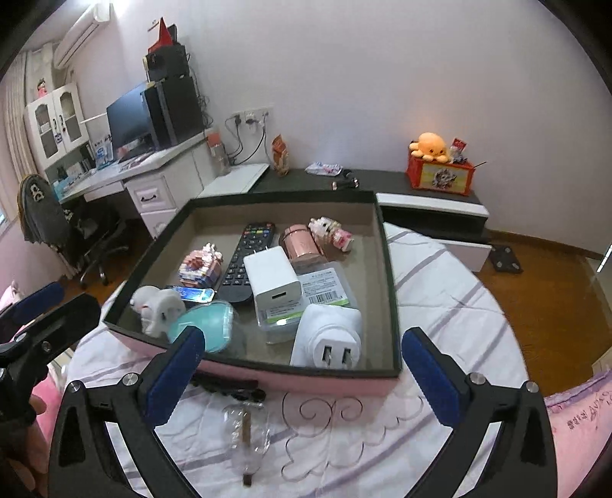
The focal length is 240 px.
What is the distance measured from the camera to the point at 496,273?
1.069 meters

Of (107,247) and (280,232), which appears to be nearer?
(280,232)

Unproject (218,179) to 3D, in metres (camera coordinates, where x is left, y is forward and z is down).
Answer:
(0.487, 1.263, -0.484)

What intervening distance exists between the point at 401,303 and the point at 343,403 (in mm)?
119

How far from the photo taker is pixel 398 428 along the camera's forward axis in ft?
0.466

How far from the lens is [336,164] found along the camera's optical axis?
1.258 m

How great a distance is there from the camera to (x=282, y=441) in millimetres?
147

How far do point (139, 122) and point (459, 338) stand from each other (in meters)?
1.773

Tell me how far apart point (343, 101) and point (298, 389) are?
126.5 cm

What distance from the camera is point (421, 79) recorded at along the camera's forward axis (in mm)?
801

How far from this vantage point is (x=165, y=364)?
0.241 feet

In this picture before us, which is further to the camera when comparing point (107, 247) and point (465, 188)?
point (107, 247)

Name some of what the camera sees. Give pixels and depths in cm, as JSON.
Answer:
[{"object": "black hair clip", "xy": [229, 387], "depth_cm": 16.7}, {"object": "pink box", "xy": [337, 383], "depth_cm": 14.5}]

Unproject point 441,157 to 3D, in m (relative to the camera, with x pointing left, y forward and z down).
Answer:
(-0.659, 0.885, -0.492)

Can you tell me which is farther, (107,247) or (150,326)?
(107,247)

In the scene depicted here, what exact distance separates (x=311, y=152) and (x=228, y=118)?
538mm

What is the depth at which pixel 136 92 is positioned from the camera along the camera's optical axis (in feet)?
2.944

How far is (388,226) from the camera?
329mm
